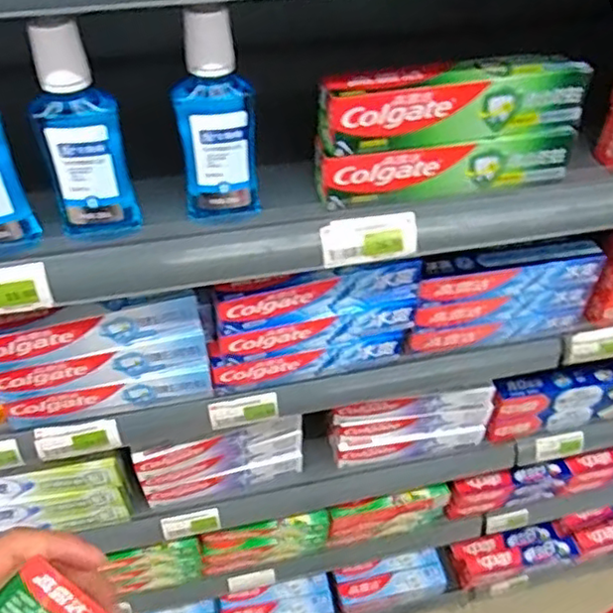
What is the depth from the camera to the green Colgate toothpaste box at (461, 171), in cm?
60.2
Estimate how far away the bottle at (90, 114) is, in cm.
52.0
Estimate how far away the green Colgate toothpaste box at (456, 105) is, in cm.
56.9
